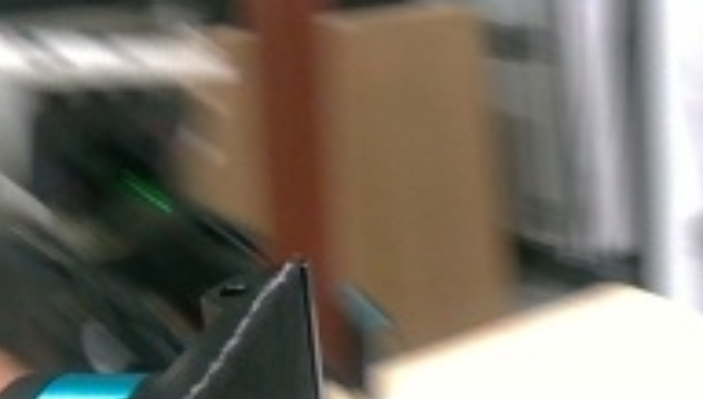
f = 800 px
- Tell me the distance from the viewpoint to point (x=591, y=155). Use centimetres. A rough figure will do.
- 233 centimetres
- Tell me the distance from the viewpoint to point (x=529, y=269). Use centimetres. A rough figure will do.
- 261 centimetres
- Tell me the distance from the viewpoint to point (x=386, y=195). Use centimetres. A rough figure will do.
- 202 centimetres
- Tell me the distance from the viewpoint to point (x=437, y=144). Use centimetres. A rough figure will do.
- 203 centimetres
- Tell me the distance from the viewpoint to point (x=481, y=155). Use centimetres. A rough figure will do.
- 207 centimetres
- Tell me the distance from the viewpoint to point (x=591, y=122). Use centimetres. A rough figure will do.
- 231 centimetres
